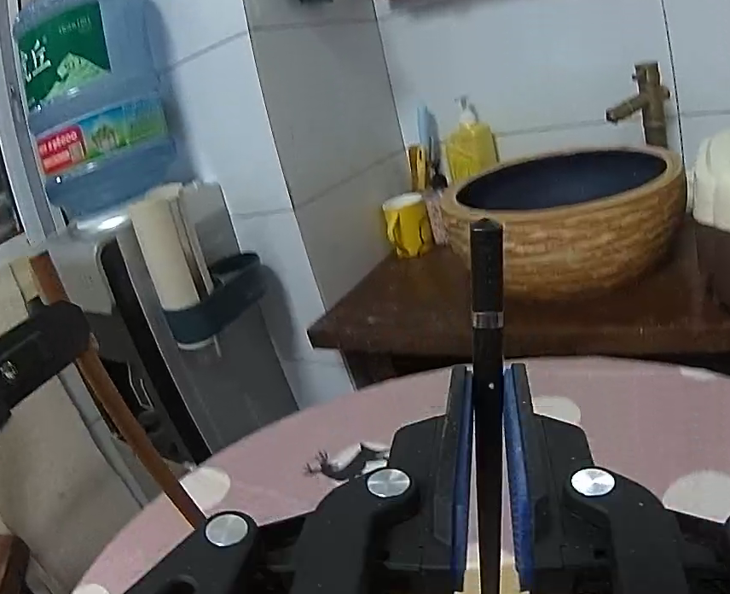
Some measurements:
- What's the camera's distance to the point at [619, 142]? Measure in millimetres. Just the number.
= 898
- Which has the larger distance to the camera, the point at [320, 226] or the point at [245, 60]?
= point at [320, 226]
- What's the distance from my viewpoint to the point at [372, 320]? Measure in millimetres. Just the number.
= 835
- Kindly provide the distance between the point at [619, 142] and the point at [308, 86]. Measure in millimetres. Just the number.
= 601
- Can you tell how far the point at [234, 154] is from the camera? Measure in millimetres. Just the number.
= 867
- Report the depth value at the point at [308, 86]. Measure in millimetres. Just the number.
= 873
